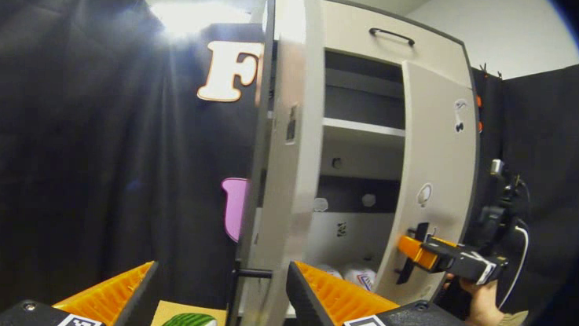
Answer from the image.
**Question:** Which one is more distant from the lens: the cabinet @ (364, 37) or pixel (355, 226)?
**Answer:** pixel (355, 226)

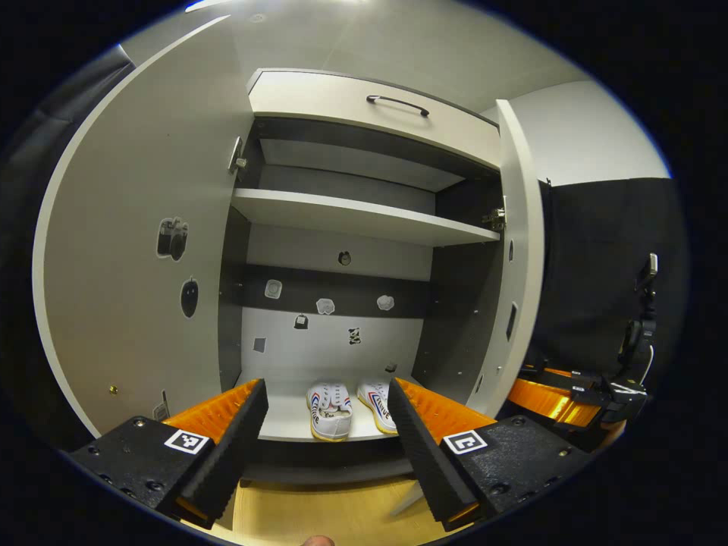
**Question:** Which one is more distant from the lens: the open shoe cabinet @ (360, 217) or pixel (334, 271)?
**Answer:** pixel (334, 271)

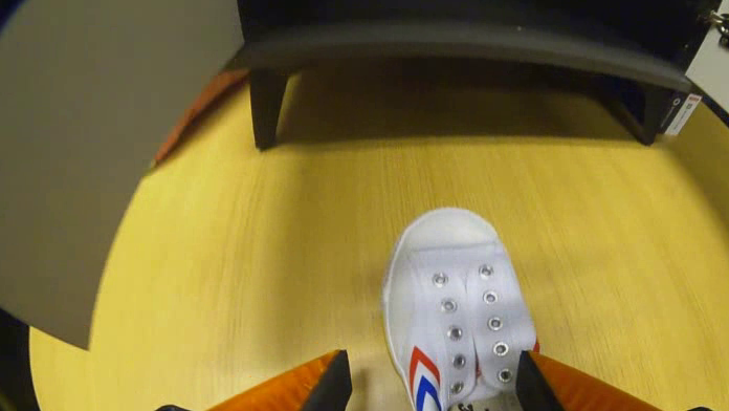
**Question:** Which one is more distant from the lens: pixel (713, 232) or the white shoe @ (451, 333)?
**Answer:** pixel (713, 232)

